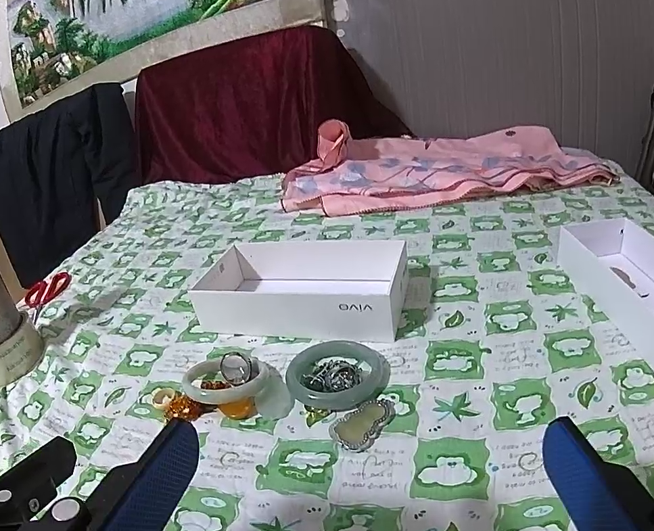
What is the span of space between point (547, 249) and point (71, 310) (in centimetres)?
58.0

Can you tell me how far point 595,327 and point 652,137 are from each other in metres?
0.64

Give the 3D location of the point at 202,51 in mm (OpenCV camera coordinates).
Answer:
(-255, -430, 729)

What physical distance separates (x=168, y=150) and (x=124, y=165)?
0.18m

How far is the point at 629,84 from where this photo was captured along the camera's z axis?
0.70m

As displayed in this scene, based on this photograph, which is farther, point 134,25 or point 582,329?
point 134,25

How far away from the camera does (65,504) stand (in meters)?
0.06

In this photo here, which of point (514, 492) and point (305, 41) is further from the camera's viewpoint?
point (305, 41)

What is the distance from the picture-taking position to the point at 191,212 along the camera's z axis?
71.6cm

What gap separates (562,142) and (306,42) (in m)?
0.60

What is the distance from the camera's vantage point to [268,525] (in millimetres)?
200

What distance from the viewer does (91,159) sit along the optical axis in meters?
0.92

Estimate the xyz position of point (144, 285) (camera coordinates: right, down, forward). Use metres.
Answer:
(-0.235, 0.021, 0.498)

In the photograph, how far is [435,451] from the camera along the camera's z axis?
22.8 centimetres

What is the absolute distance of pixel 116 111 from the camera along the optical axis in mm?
918

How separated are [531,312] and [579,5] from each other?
2.614ft

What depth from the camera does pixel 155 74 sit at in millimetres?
772

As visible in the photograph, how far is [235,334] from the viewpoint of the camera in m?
0.37

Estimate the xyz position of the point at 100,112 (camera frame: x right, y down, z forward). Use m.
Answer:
(-0.584, -0.400, 0.903)

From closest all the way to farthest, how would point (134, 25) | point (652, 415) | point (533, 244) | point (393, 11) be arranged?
point (652, 415), point (533, 244), point (393, 11), point (134, 25)

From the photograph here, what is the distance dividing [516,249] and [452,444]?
0.868ft

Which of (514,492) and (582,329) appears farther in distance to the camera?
(582,329)

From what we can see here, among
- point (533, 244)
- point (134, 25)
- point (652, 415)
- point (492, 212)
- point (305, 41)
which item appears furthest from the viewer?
point (134, 25)
